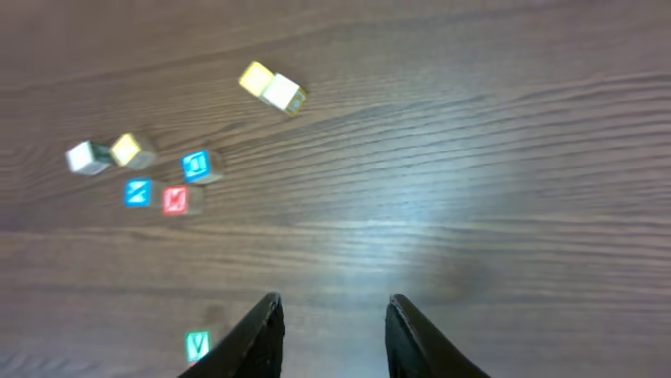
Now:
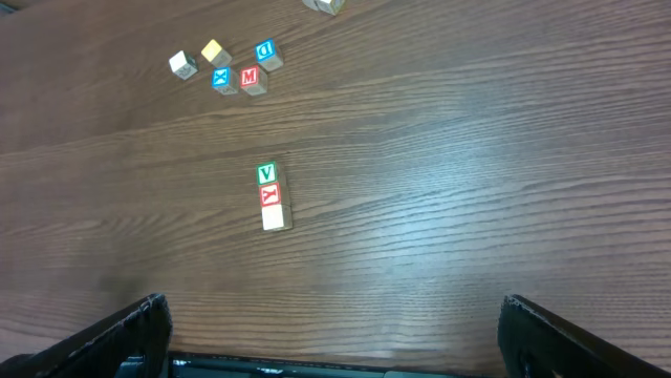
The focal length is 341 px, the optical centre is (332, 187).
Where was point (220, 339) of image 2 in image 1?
out of view
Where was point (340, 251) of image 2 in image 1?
out of view
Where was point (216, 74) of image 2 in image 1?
[131, 187]
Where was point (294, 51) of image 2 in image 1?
[238, 160]
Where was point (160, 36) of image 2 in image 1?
[63, 102]
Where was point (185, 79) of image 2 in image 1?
[94, 174]
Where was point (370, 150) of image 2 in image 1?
[336, 322]
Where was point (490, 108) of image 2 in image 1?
[494, 292]
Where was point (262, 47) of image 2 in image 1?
[193, 160]
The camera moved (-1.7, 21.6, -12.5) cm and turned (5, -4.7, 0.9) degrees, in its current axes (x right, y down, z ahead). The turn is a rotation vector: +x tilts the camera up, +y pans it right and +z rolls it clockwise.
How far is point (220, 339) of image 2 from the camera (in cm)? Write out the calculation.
In image 1: out of view, so can't triangulate
Depth by eye ≈ 47.9 cm
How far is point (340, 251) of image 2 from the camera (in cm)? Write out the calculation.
In image 1: out of view, so can't triangulate
Depth by eye ≈ 44.4 cm
